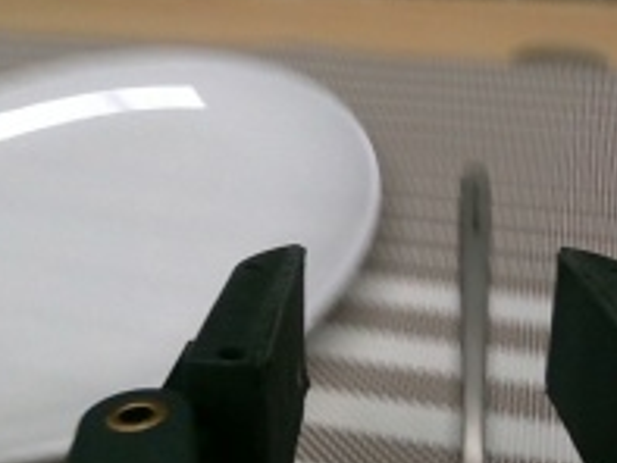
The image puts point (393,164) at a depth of 0.262 meters.
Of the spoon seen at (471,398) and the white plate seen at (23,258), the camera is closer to the spoon.
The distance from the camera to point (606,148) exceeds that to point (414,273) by 0.041 meters.
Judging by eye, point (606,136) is 0.263 meters from the camera.
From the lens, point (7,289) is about 0.227 meters away.
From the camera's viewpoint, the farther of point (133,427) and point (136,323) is point (136,323).
